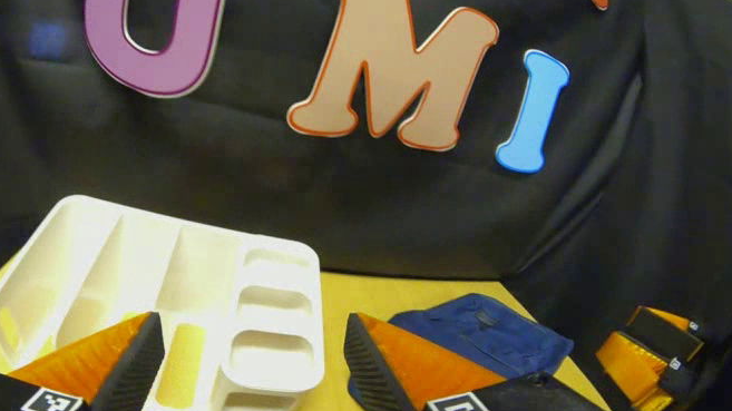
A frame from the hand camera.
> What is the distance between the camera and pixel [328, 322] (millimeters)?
about 598 mm
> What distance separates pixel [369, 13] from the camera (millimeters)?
about 439 mm
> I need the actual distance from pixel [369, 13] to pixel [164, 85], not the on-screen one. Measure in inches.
about 13 in
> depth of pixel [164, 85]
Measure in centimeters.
about 41 cm
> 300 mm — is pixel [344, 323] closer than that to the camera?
no
